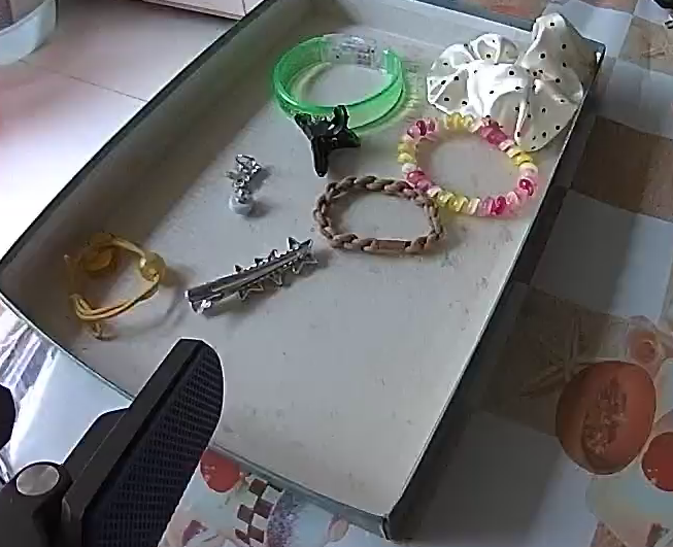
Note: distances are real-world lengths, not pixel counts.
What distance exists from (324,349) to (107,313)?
0.100 m

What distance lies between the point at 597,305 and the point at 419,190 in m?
0.102

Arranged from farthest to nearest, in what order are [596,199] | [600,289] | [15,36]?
[15,36] > [596,199] > [600,289]

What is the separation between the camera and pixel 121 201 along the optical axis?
0.329m

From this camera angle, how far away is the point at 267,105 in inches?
14.28

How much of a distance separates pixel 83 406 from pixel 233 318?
0.269 feet

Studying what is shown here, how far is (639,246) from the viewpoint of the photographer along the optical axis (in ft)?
0.943

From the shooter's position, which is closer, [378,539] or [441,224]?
[378,539]

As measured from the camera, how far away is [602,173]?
0.318 metres

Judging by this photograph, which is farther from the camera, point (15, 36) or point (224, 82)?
point (15, 36)

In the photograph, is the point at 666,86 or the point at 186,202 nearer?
the point at 186,202

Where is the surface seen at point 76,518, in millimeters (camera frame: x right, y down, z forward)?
(-35, 33, 76)

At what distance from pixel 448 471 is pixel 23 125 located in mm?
1383

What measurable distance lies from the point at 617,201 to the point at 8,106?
1.469m

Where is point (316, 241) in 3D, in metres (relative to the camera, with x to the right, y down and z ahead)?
(-0.009, -0.015, 0.303)

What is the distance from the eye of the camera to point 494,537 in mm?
221

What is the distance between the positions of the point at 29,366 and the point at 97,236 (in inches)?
2.96

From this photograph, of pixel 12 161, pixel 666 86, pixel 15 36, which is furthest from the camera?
pixel 15 36

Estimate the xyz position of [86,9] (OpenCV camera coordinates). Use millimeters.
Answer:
(-721, -690, 1554)

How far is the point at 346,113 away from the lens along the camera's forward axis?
33.0cm

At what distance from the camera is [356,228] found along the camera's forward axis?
1.001ft

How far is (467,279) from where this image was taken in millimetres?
285

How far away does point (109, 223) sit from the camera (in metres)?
0.322
